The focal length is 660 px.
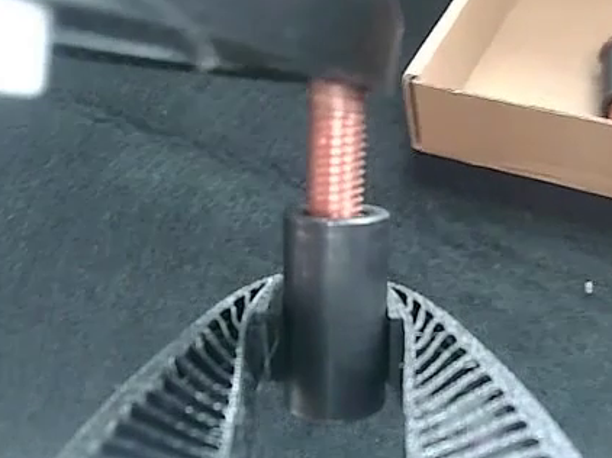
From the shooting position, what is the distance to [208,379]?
10.2cm

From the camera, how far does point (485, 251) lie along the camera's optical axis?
0.836ft

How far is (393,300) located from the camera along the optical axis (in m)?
0.127

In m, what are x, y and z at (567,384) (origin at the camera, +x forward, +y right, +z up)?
(0.216, 0.086, -0.051)

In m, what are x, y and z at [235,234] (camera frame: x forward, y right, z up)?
(0.275, -0.029, -0.002)

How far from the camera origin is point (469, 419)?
9.4cm

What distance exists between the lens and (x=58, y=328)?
0.863ft

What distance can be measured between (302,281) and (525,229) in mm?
165

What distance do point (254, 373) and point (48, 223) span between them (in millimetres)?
219

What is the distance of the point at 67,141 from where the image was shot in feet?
1.104

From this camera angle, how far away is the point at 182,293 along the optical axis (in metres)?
0.262

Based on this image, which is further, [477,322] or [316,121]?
[477,322]

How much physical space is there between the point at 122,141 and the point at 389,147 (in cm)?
13.2

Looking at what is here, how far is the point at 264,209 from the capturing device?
28.1 centimetres

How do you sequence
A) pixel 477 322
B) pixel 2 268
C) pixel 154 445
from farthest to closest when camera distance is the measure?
pixel 2 268, pixel 477 322, pixel 154 445

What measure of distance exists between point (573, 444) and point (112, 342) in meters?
0.164

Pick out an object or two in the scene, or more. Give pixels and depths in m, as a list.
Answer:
- sleeve (338,305): 0.116 m

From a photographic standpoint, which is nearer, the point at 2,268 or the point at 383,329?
the point at 383,329
